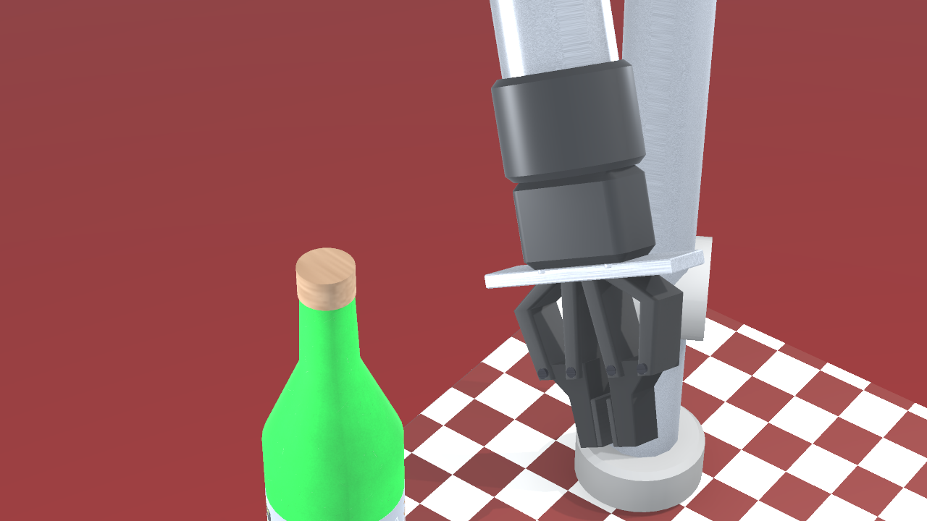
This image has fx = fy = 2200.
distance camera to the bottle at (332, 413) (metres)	1.14
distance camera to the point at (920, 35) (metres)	3.39
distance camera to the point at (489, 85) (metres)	3.28
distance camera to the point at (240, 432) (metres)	2.67
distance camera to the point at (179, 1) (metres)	3.46
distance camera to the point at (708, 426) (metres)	1.46
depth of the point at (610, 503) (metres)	1.40
